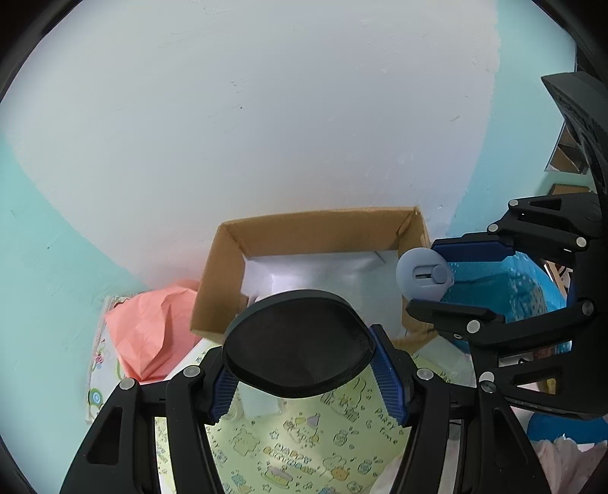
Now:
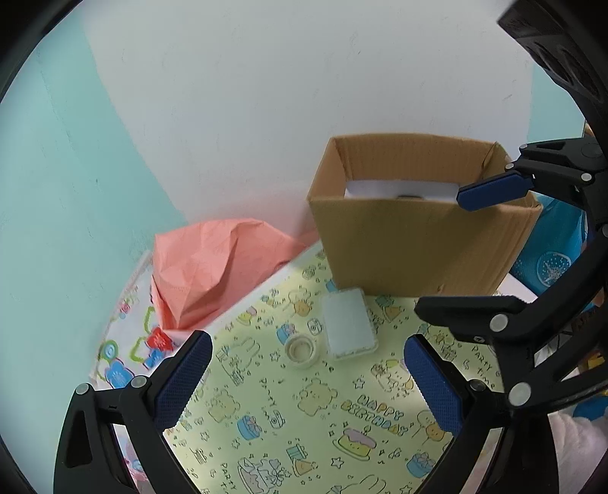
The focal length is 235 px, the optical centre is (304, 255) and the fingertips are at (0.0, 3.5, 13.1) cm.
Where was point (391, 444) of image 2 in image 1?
[304, 479]
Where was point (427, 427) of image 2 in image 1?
[332, 470]
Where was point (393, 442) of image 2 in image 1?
[305, 478]
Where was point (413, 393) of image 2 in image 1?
[318, 444]
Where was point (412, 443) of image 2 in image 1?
[320, 480]
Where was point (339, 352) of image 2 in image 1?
[251, 415]
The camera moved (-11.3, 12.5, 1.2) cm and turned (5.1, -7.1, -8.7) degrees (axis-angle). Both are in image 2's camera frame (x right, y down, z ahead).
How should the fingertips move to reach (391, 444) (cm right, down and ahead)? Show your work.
Match in image 1: (304, 479)
Lens distortion: too large to triangulate
Depth: about 17.3 cm
Right of the camera: about 9.0 cm
Down from the camera: about 19.7 cm
Offset = (right, down, depth) - fingertips = (9.0, 19.7, 17.3) - (0.0, 3.5, 13.1) = (9.0, 16.2, 4.2) cm
If I closed now, would that point be between the fingertips? no
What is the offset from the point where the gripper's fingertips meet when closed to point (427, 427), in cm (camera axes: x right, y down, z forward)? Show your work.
Match in image 1: (332, 470)
Lens distortion: too large to triangulate
Depth: about 17.5 cm
Right of the camera: about 13.1 cm
Down from the camera: about 18.5 cm
Offset = (right, down, depth) - fingertips = (13.1, 18.5, 17.5) - (0.0, 3.5, 13.1) = (13.1, 15.0, 4.4) cm
If I closed now, would that point be between the fingertips? no
